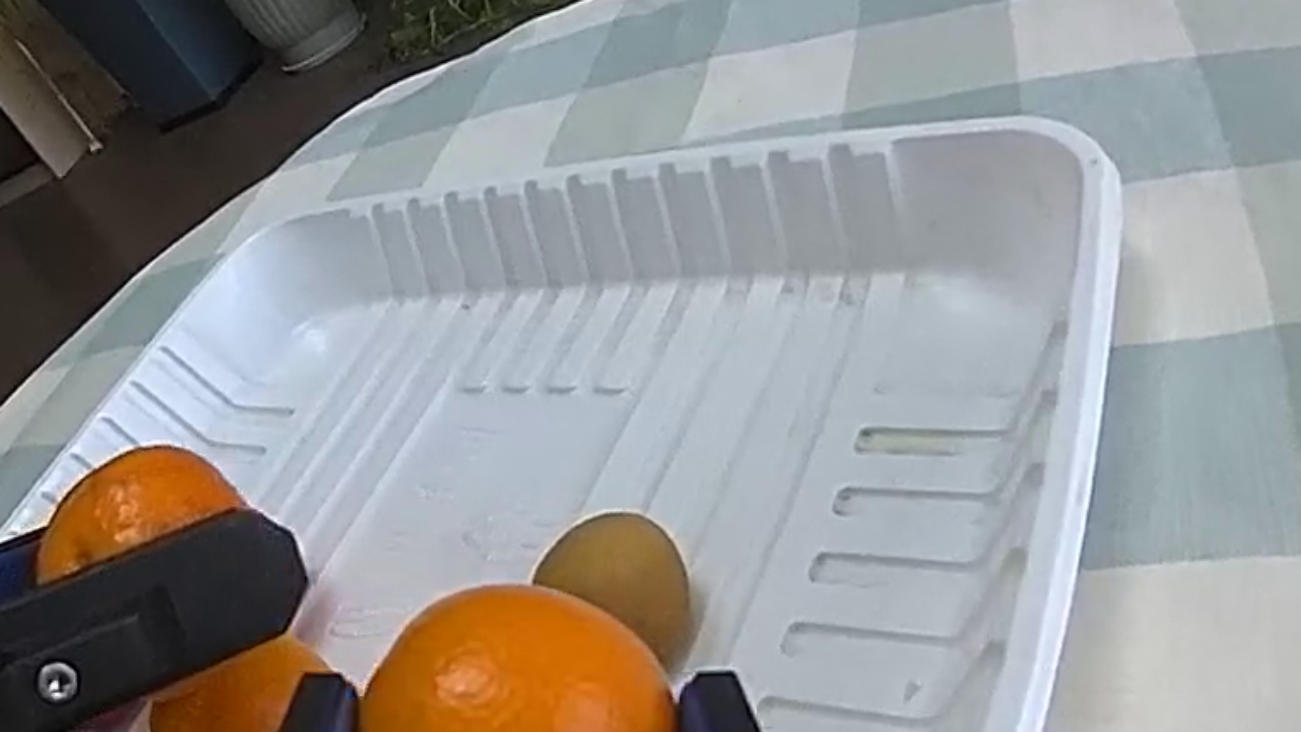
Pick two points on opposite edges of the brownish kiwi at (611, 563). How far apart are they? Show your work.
Actual span ≈ 2.8 cm
Edges: (565, 532), (696, 620)
Span in the image = √((696 - 565)² + (620 - 532)²) = 158 px
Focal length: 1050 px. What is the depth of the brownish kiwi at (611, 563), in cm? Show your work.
Depth = focal length × actual span / span in the image = 1050 × 2.8 / 158 = 18.6 cm
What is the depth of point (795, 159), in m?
0.231
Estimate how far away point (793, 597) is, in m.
0.184
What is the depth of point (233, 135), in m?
2.270
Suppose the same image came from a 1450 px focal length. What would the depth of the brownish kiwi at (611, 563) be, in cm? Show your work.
Depth = focal length × actual span / span in the image = 1450 × 2.8 / 158 = 25.7 cm
